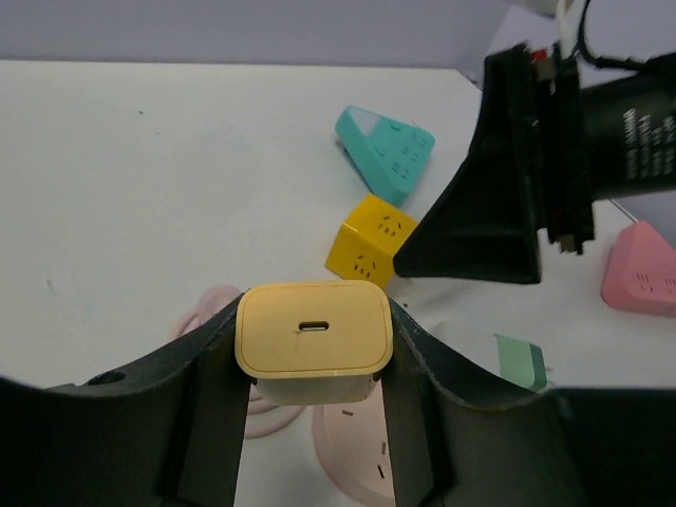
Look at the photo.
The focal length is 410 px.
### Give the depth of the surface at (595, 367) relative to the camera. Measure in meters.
Approx. 0.402 meters.

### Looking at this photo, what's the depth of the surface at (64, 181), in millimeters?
Approx. 361 millimeters.

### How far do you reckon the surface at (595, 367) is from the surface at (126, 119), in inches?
Approx. 21.3 inches.

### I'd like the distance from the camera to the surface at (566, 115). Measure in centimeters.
Approx. 17.5 centimeters.

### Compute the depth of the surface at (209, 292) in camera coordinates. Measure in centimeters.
Approx. 33.2 centimeters.

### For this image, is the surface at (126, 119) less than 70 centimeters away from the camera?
Yes.

